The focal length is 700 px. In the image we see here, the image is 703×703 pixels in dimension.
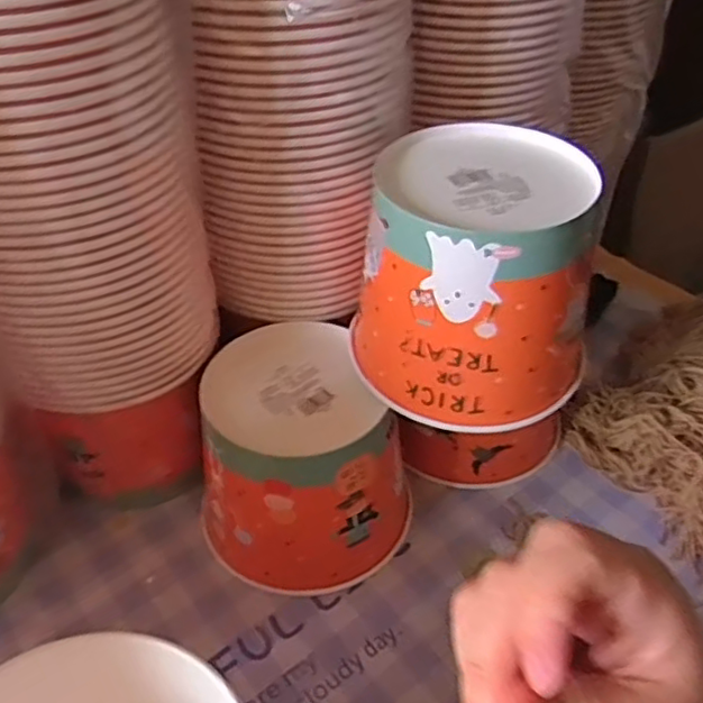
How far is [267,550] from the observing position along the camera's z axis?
0.494 metres

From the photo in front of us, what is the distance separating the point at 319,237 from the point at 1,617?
13.69 inches

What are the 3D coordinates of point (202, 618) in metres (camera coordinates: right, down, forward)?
(-0.106, 0.191, 0.503)

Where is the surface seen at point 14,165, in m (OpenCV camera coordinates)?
(-0.163, -0.090, 0.339)

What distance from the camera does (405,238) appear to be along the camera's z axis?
1.278 feet

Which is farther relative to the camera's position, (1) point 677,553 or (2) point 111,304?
(1) point 677,553

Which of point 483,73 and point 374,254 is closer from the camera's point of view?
point 374,254

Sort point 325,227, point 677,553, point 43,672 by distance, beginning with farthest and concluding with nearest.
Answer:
point 677,553 > point 325,227 > point 43,672

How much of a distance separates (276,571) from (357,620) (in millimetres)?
67

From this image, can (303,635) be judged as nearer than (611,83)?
Yes

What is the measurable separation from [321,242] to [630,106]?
16.18 inches

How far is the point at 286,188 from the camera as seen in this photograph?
1.486 ft

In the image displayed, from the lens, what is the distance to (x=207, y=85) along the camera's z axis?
40.8cm

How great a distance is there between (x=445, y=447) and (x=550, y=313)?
0.630ft

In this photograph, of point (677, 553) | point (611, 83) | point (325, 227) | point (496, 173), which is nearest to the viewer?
point (496, 173)

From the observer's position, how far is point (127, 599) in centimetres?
51.1

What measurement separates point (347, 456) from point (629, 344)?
370 mm

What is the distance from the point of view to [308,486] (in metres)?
0.446

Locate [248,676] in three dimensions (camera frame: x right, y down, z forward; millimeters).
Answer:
(-68, 216, 468)

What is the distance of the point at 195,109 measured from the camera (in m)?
0.421

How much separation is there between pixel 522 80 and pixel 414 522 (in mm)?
344

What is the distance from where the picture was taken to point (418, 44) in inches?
19.21

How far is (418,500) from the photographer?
0.576 metres
